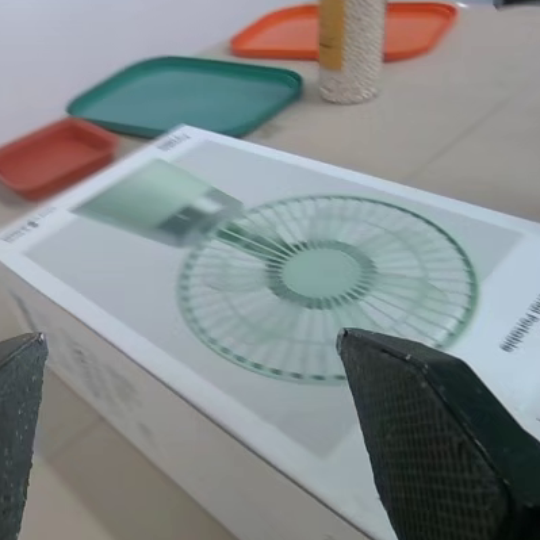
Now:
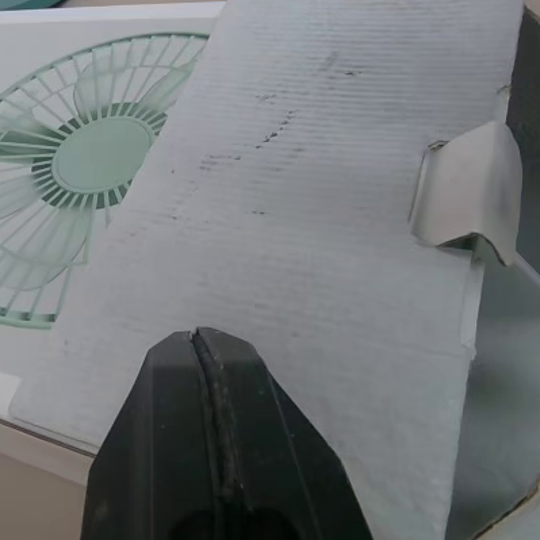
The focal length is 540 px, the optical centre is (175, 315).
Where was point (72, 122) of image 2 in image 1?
[303, 244]
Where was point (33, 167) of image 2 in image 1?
[267, 264]
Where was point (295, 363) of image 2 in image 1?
hidden
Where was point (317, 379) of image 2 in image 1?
hidden
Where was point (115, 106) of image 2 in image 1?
[338, 243]
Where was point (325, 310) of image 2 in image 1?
hidden
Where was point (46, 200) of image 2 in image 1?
[272, 290]
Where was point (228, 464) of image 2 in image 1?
on the gripper
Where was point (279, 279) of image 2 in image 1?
hidden
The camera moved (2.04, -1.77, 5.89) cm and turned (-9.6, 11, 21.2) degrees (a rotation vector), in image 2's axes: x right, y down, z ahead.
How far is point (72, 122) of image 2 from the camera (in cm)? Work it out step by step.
In image 1: (303, 244)
Lens distortion: small
Corrected for the turn = (303, 244) rotated by (9.6, -11, -21.2) degrees = (151, 129)
Parallax in x = 151 - 72 = 79 px
Pixels from centre = 151 - 175 = -24 px
Depth = (focal length · move right - pixels from centre · move ahead) / parallax = (540 · 2.04 - (-24) · 5.89) / 79 = (1101.6 - (-141.36)) / 79 = 1242.96 / 79 = 15.7 cm
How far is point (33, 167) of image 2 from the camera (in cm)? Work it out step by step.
In image 1: (267, 264)
Lens distortion: small
Corrected for the turn = (267, 264) rotated by (9.6, -11, -21.2) degrees = (124, 161)
Parallax in x = 124 - 33 = 91 px
Pixels from centre = 124 - 175 = -51 px
Depth = (focal length · move right - pixels from centre · move ahead) / parallax = (540 · 2.04 - (-51) · 5.89) / 91 = (1101.6 - (-300.39)) / 91 = 1401.99 / 91 = 15.4 cm
